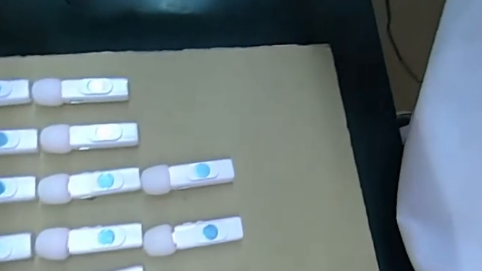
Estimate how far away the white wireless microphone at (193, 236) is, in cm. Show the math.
Edge pixels: (143, 244), (242, 224)
True span across the view ≈ 6.8 cm
Span in pixels = √((242 - 143)² + (244 - 224)²) = 101 px
Focal length ≈ 440 px
Distance = focal length × true span / span in pixels = 440 × 6.8 / 101 = 29.6 cm
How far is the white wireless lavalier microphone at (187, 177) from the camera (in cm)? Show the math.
Edge pixels: (141, 183), (233, 166)
True span across the view ≈ 6.6 cm
Span in pixels = √((233 - 141)² + (183 - 166)²) = 94 px
Distance = focal length × true span / span in pixels = 440 × 6.6 / 94 = 30.9 cm
